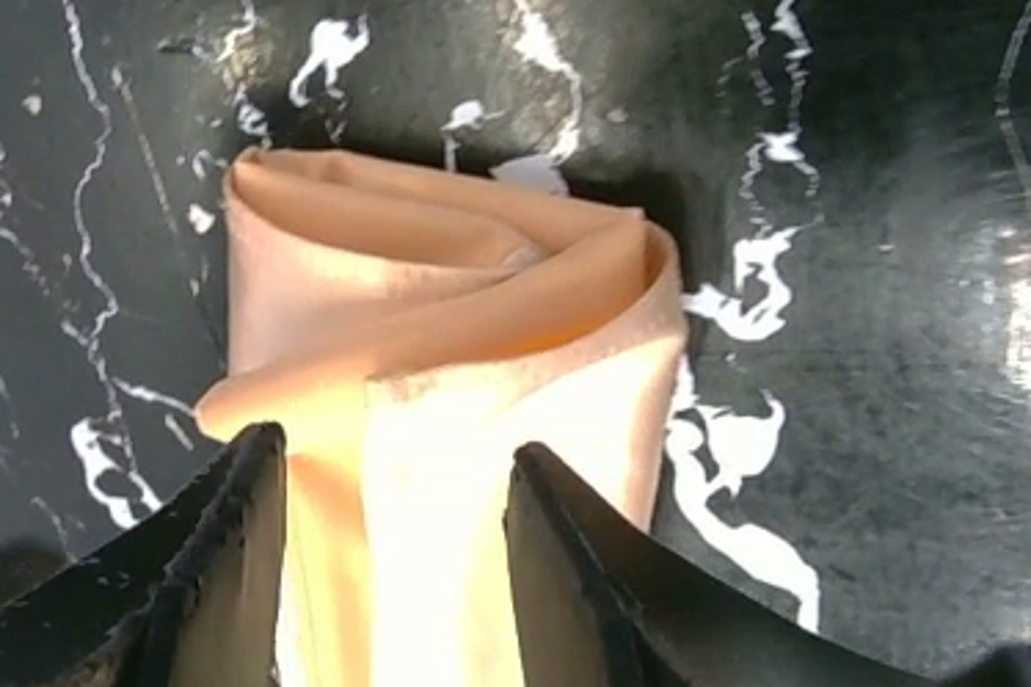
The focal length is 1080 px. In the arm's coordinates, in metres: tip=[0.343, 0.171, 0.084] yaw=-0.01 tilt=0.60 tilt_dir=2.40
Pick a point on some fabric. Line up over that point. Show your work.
Fabric: at (431, 321)
Where the gripper would land: (496, 334)
Offset right in the image ~ -0.012 m
Offset up in the image ~ 0.001 m
Image right, in the arm's axes = (cos(yaw), sin(yaw)) = (cos(-0.01), sin(-0.01)) = (1.000, -0.010)
Image up, in the arm's axes = (-sin(yaw), cos(yaw)) = (0.010, 1.000)
Move = offset right * image right + offset up * image up = -0.012 * (1.000, -0.010) + 0.001 * (0.010, 1.000) = (-0.012, 0.001) m
New position = tip + move = (0.343, 0.171) + (-0.012, 0.001) = (0.331, 0.172) m
Distance to move = sqrt((-0.012)**2 + 0.001**2) = 0.012 m
Lined up before moving (within 0.02 m)? 0.012 < 0.02, so yes
